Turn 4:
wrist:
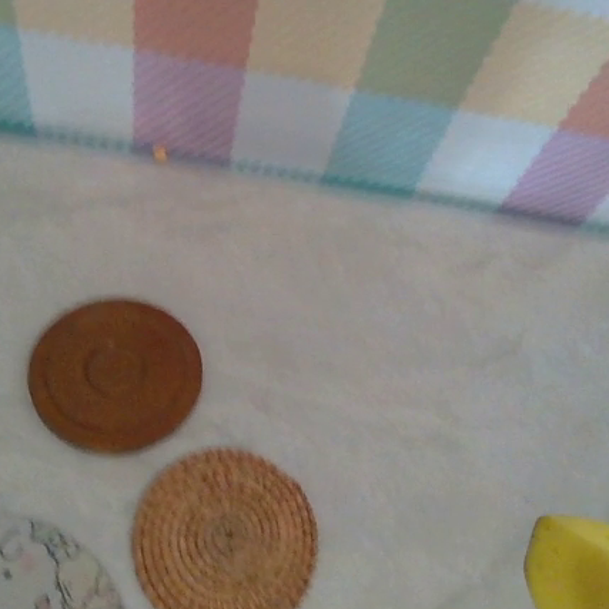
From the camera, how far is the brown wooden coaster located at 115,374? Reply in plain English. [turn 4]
The distance from the camera to the brown wooden coaster located at 115,374 comes out to 36 centimeters.
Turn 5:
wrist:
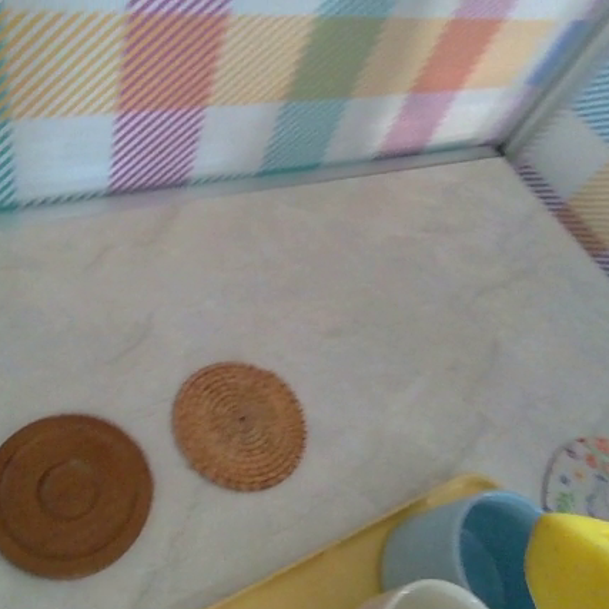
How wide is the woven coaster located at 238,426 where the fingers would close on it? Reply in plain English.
From the image, the width of the woven coaster located at 238,426 is estimated at 11 centimeters.
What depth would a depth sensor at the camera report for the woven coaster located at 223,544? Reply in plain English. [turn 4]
Looking through the camera, the woven coaster located at 223,544 is about 32 centimeters away.
